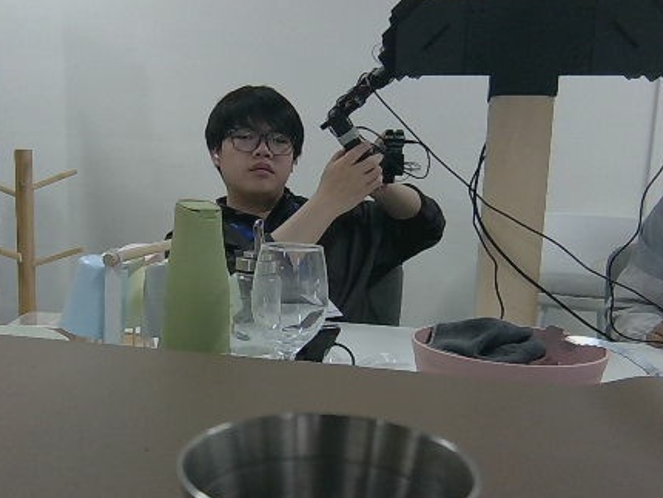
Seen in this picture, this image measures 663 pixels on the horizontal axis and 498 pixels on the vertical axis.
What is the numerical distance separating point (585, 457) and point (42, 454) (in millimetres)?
317

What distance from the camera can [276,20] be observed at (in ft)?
8.28

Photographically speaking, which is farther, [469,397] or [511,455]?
[469,397]

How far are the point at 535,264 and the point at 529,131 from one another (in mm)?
205

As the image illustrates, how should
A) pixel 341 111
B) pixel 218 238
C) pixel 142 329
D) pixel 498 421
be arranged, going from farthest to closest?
pixel 341 111 → pixel 142 329 → pixel 218 238 → pixel 498 421

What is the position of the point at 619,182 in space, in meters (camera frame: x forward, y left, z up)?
(2.417, -0.925, 0.211)

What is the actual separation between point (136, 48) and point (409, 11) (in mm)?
1680

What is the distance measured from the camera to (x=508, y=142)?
3.792 ft

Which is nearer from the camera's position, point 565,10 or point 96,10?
point 565,10

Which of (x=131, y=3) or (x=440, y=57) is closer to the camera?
(x=440, y=57)

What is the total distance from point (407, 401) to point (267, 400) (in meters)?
0.10

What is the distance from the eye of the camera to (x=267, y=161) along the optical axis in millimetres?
1429

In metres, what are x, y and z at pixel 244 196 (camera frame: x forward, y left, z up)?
(1.463, 0.178, 0.107)

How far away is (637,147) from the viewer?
240.3 centimetres

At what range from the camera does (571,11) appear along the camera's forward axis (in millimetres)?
1127

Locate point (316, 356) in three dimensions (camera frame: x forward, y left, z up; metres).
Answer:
(0.973, 0.020, -0.147)

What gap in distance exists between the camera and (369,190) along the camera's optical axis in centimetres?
129.8

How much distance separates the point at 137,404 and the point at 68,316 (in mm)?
358

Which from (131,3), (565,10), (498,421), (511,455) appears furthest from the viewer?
(131,3)

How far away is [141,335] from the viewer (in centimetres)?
78.2

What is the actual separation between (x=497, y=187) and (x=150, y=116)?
175.3 centimetres

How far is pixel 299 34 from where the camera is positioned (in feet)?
8.27

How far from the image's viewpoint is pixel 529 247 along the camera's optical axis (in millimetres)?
1151
